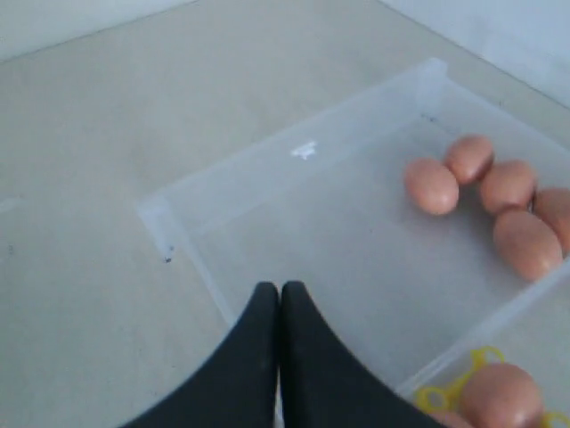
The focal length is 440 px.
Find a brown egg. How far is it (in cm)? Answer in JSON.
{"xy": [527, 244], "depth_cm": 34.0}
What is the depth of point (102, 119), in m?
0.593
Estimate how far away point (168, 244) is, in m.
0.430
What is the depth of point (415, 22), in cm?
68.5
